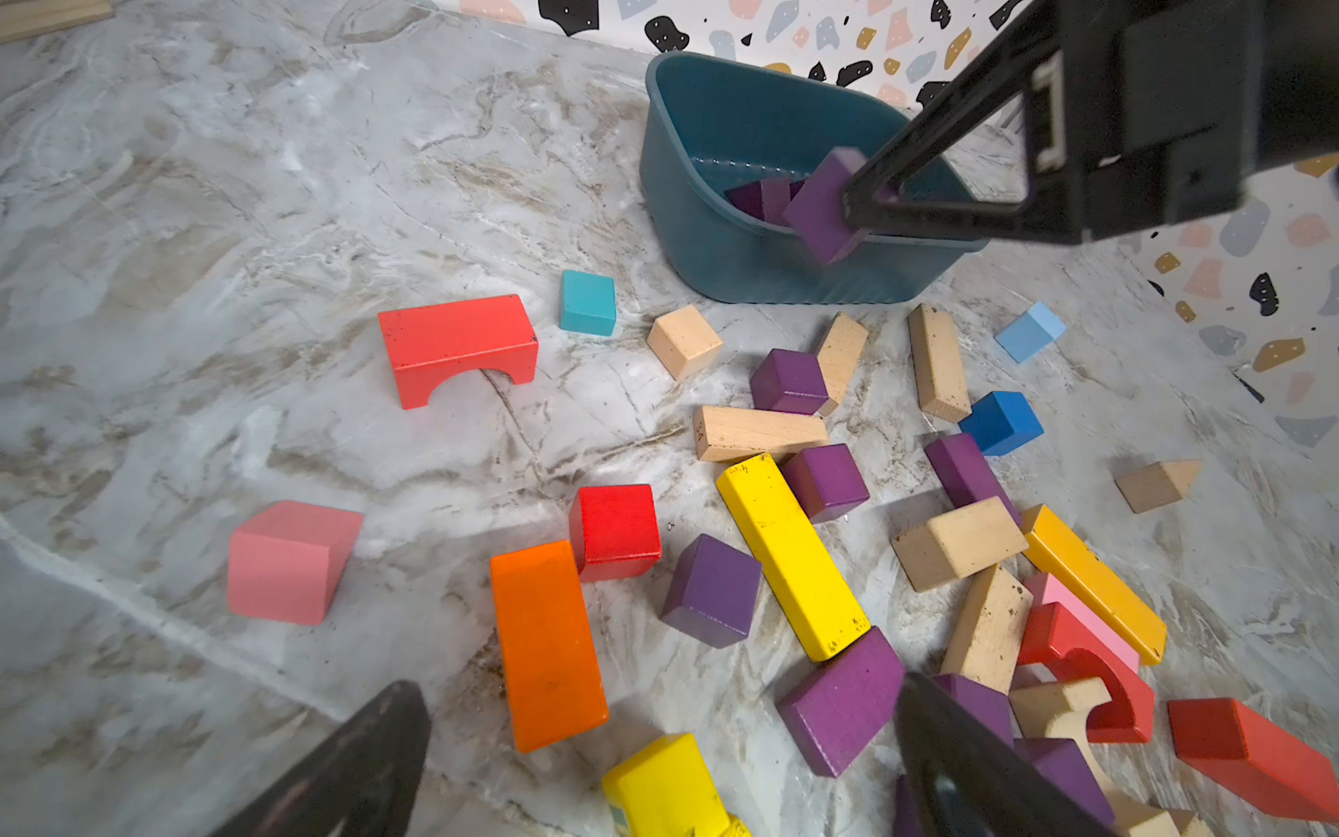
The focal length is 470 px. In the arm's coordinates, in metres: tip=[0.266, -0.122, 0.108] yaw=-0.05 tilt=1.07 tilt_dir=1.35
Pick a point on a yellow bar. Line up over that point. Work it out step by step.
Yellow bar: at (793, 554)
Where the gripper would land: (599, 716)
Gap right in the picture ≈ 0.087 m
Gap up in the picture ≈ 0.061 m
Picture right, in the arm's axes = (cos(yaw), sin(yaw)) = (cos(-0.05), sin(-0.05)) = (0.999, -0.050)
Picture up, in the arm's axes = (-sin(yaw), cos(yaw)) = (0.050, 0.999)
Move = gap right × picture right + gap up × picture up = 0.087 × (0.999, -0.050) + 0.061 × (0.050, 0.999) = (0.090, 0.057) m
New position = tip + move = (0.266, -0.122) + (0.090, 0.057) = (0.356, -0.065) m
Length of the move = √(0.090² + 0.057²) = 0.107 m
Lined up before moving (within 0.02 m)? 0.107 ≥ 0.02, so no
